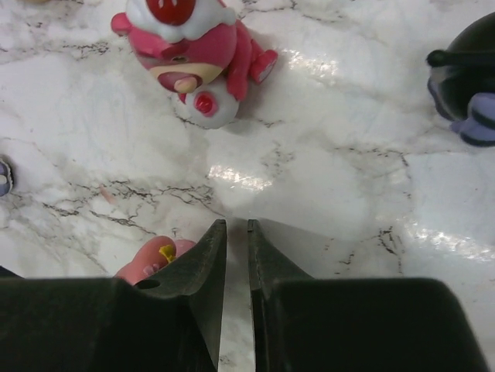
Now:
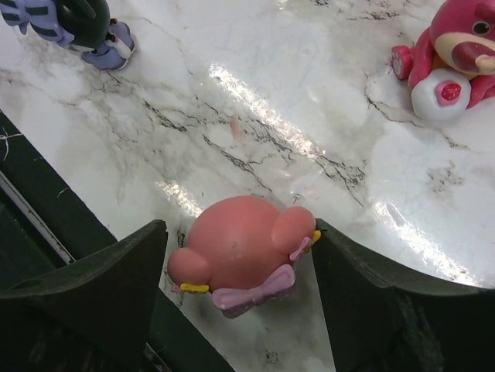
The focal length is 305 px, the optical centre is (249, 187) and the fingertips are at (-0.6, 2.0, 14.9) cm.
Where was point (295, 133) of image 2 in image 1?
[146, 178]
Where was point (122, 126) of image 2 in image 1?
[41, 229]
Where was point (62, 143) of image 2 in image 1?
[18, 258]
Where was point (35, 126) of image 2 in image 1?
out of view
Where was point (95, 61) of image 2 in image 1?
out of view
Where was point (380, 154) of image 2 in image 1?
[215, 164]
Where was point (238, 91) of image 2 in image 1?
[91, 163]
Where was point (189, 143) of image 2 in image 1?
[85, 222]
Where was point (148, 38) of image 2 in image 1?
[16, 152]
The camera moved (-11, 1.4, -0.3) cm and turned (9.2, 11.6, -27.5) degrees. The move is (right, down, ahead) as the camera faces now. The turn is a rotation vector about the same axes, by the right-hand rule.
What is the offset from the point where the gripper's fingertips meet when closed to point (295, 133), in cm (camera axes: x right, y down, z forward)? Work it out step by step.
In image 1: (146, 178)
Lens distortion: small
With the camera's turn undone = (146, 178) rotated by (-9.2, -11.6, 27.5) degrees = (80, 161)
Parallax in x = 80 - 295 = -215 px
Pixels from centre = 80 - 249 = -169 px
Depth = (focal length × move right - pixels from centre × move ahead) / parallax = (305 × (-11) - (-169) × (-0.3)) / (-215) = (-3355 - 50.7) / (-215) = -3405.7 / (-215) = 15.8 cm
Right of the camera = (x - centre x) × depth / focal length = (295 - 249) × 15.8 / 305 = 2.4 cm
Down from the camera = (y - centre y) × depth / focal length = (133 - 187) × 15.8 / 305 = -2.8 cm
From the fingertips = (right, down, depth) - fingertips = (2.4, -2.8, 15.8) - (-0.6, 2.0, 14.9) = (3.0, -4.8, 0.9) cm
Between the fingers? no
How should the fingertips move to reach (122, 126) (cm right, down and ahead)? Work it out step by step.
In image 1: (41, 229)
Lens distortion: small
With the camera's turn undone = (41, 229) rotated by (-9.2, -11.6, 27.5) degrees = (-74, 152)
Parallax in x = -74 - 122 = -196 px
Pixels from centre = -74 - 249 = -323 px
Depth = (focal length × move right - pixels from centre × move ahead) / parallax = (305 × (-11) - (-323) × (-0.3)) / (-196) = (-3355 - 96.9) / (-196) = -3451.9 / (-196) = 17.6 cm
Right of the camera = (x - centre x) × depth / focal length = (122 - 249) × 17.6 / 305 = -7.3 cm
Down from the camera = (y - centre y) × depth / focal length = (126 - 187) × 17.6 / 305 = -3.5 cm
From the fingertips = (right, down, depth) - fingertips = (-7.3, -3.5, 17.6) - (-0.6, 2.0, 14.9) = (-6.7, -5.5, 2.7) cm
Between the fingers? no
